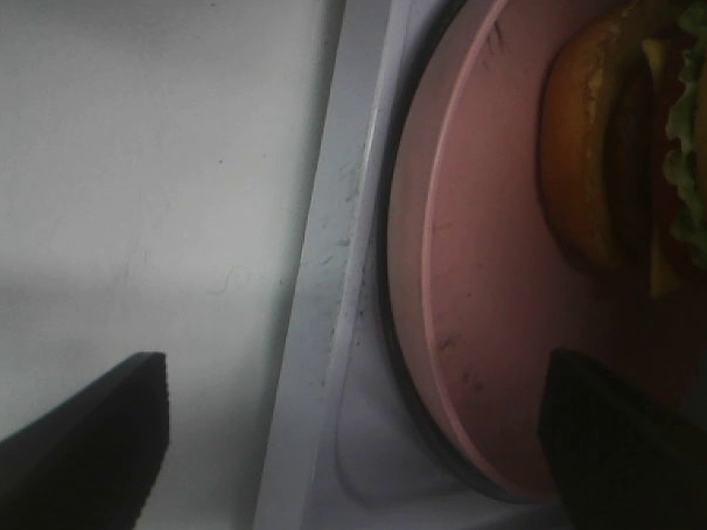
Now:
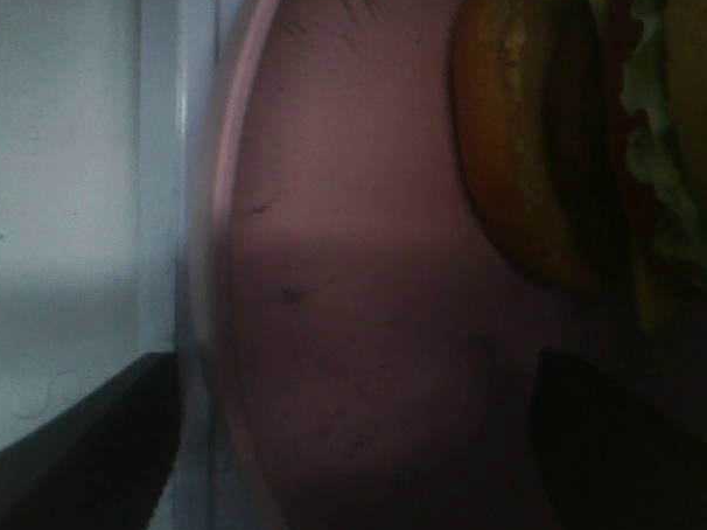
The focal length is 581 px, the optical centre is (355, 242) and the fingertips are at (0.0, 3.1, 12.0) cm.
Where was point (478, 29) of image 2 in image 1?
[572, 72]
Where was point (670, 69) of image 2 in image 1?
[697, 116]
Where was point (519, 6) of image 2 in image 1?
[601, 62]
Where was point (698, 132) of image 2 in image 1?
out of view
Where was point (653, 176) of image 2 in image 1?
[677, 182]
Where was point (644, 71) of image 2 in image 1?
[681, 115]
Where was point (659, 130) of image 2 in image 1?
[686, 152]
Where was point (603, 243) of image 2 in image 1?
[629, 231]
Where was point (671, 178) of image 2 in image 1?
[688, 185]
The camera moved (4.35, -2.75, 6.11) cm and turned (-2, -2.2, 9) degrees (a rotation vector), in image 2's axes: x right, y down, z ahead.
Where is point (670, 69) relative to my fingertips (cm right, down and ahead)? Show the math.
Match in image 1: (697, 116)
Lens distortion: small, but the point shifts too little to triangulate reliably
Estimated depth ~ 11.4 cm
Right of the camera = (x - centre x) * depth / focal length = (670 - 355) * 11.4 / 581 = 6.2 cm
Down from the camera = (y - centre y) * depth / focal length = (69 - 242) * 11.4 / 581 = -3.4 cm
From the fingertips = (right, down, depth) - fingertips = (6.2, -3.4, 11.4) - (0.0, 3.1, 12.0) = (6.2, -6.5, -0.6) cm
If I closed now, would that point be between the fingertips? no
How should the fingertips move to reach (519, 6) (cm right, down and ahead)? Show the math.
Match in image 1: (601, 62)
Lens distortion: small
Corrected for the turn = (601, 62) rotated by (2, 2.2, -9) degrees = (597, -3)
Disparity in x = 597 - 519 = 78 px
Pixels from centre = 597 - 355 = 242 px
Depth = (focal length * move right - pixels from centre * move ahead) / disparity = (581 * 4.35 - 242 * 6.11) / 78 = (2527.35 - 1478.62) / 78 = 1048.73 / 78 = 13.4 cm
Right of the camera = (x - centre x) * depth / focal length = (519 - 355) * 13.4 / 581 = 3.8 cm
Down from the camera = (y - centre y) * depth / focal length = (6 - 242) * 13.4 / 581 = -5.4 cm
From the fingertips = (right, down, depth) - fingertips = (3.8, -5.4, 13.4) - (0.0, 3.1, 12.0) = (3.8, -8.5, 1.4) cm
If I closed now, would that point be between the fingertips? no
